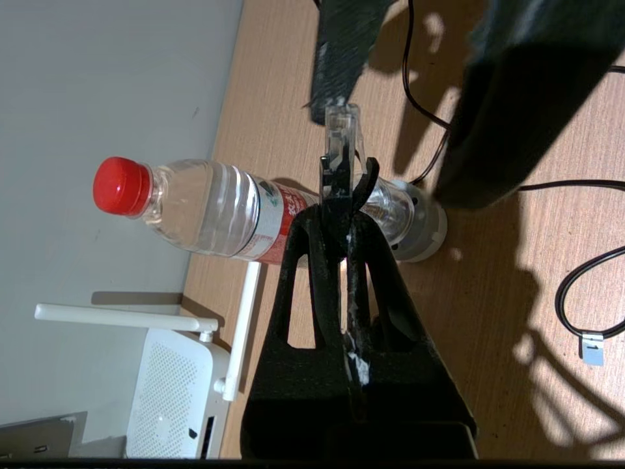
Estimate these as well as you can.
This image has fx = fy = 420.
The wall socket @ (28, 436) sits 16 in from the camera.
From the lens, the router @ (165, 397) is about 18 in away.
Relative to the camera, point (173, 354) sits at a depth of 18 in.
